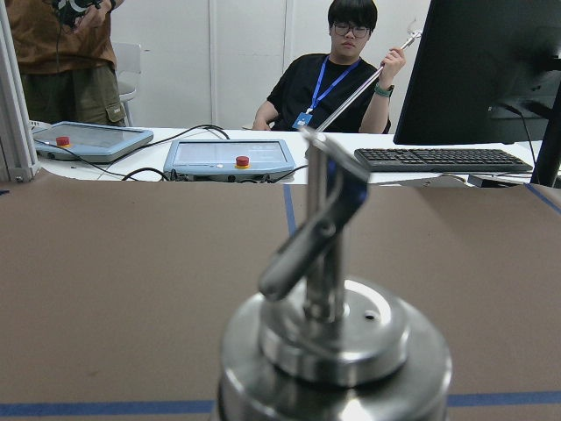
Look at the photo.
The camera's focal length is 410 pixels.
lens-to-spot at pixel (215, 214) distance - 21 inches.
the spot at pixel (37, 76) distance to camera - 58 inches.
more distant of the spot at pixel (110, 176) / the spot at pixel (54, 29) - The spot at pixel (54, 29).
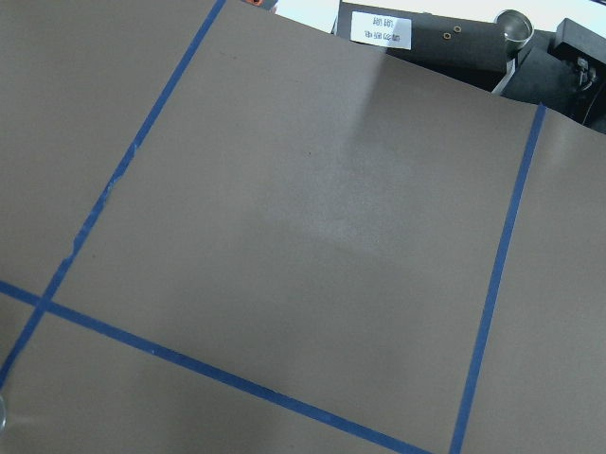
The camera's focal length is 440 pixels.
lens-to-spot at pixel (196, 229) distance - 17 inches.
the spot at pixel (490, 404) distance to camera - 16 inches.
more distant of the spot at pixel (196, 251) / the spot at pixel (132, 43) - The spot at pixel (132, 43).
